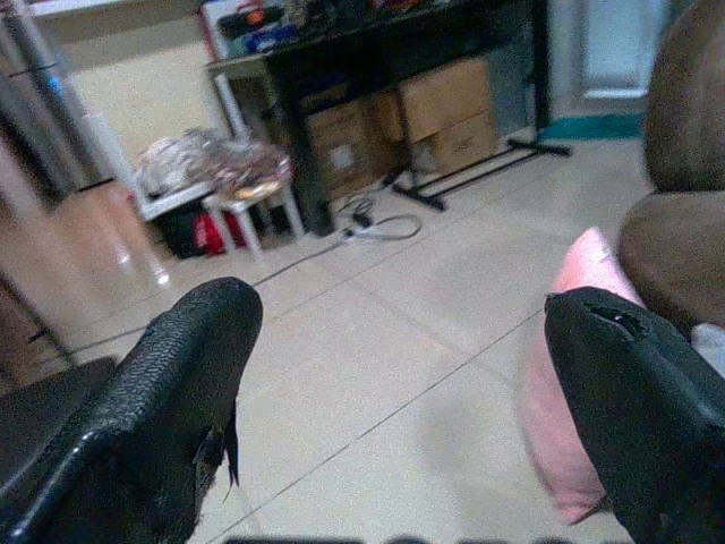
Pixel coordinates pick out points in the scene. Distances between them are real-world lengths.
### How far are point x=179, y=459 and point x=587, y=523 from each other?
~0.820 m

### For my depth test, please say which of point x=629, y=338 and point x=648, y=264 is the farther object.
Point x=648, y=264

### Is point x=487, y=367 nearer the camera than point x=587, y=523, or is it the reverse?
Point x=587, y=523

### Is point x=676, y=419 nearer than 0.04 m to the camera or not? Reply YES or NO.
NO

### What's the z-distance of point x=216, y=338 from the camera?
~0.076 m

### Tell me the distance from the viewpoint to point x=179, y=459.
~0.067 m

